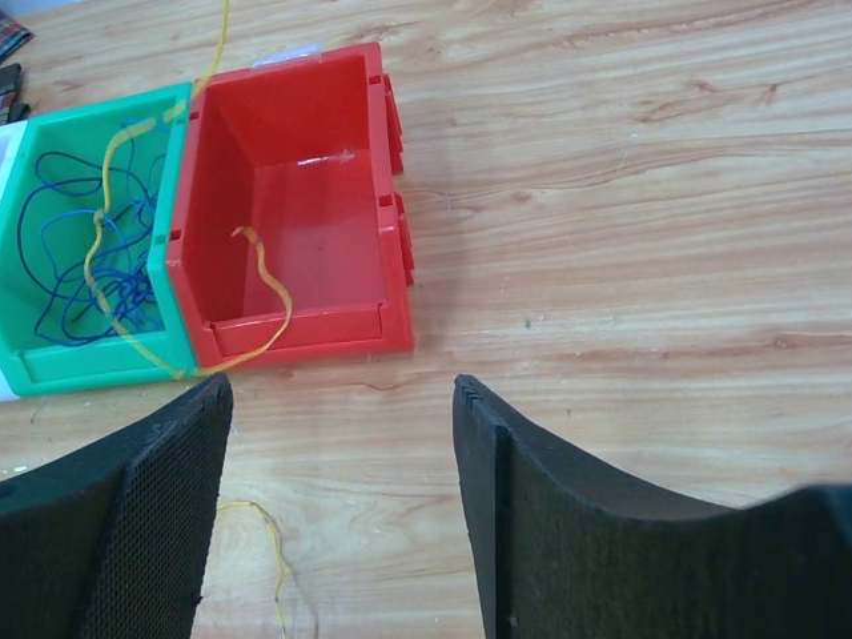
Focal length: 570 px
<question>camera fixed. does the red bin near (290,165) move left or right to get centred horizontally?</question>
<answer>Right.</answer>
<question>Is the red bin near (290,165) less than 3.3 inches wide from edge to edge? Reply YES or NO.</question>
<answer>NO.</answer>
